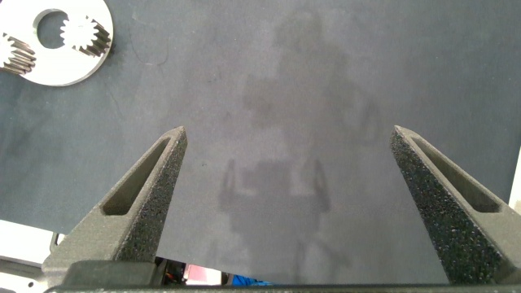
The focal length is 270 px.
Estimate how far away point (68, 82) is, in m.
0.32
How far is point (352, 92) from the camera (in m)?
0.33
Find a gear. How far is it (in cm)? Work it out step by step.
Location: (85, 36)
Edges: (79, 50), (93, 19)
Span in pixels = sqrt((93 - 79)^2 + (50 - 19)^2) = 34 px
Real span: about 3.9 cm
Depth = focal length * real span / span in pixels = 270 * 3.9 / 34 = 31.0 cm
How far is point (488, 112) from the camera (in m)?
0.33
